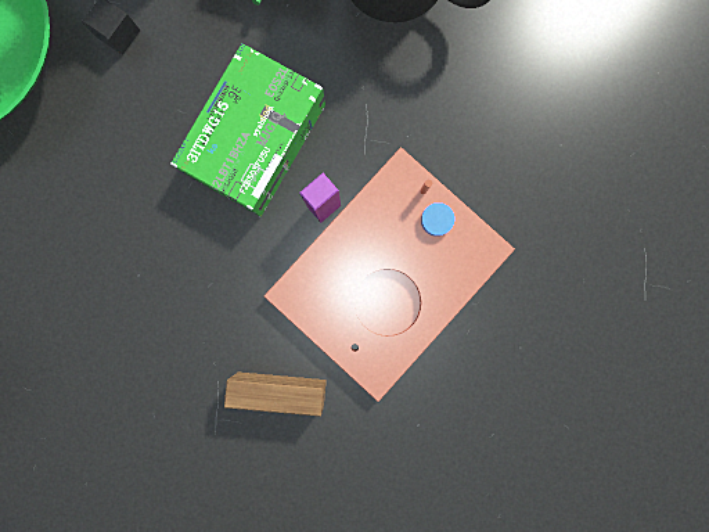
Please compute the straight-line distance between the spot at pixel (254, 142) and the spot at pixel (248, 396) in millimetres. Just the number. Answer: 160
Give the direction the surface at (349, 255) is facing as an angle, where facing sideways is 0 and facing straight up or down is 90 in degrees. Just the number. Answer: 90
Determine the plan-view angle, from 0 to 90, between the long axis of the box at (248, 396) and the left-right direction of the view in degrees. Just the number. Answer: 5
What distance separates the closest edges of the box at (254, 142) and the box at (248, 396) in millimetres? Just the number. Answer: 107
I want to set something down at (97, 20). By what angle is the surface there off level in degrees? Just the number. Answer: 1
